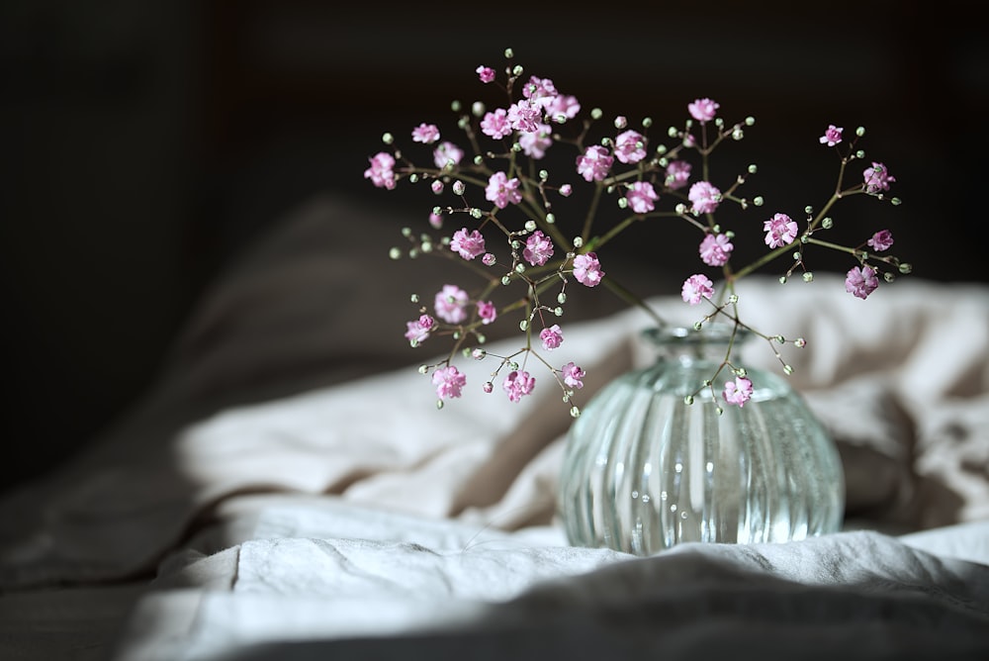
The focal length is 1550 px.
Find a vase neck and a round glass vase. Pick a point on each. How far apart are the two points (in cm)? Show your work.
Vase neck: at (695, 342), depth ≈ 52.7 cm
Round glass vase: at (696, 455), depth ≈ 50.9 cm
Offset in the image plane ≈ 3.7 cm
Depth offset = 52.7 - 50.9 = 1.8 cm
Straight-line distance = sqrt(offset in the image plane^2 + depth offset^2) = sqrt(3.7^2 + 1.8^2) = 4.1 cm
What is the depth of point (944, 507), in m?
0.62
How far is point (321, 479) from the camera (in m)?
0.62
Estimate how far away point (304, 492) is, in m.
0.62
